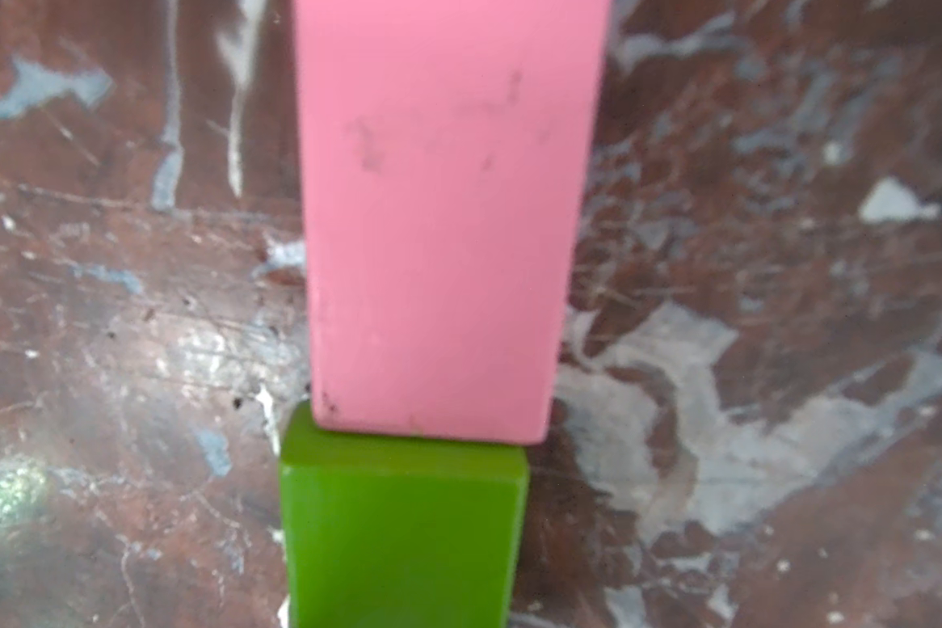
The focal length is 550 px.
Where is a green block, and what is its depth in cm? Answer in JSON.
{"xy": [399, 569], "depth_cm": 7.1}
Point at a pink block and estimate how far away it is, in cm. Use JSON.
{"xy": [447, 149], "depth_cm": 5.4}
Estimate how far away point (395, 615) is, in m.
0.07
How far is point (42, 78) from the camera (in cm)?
6.9
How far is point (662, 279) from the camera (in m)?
0.07
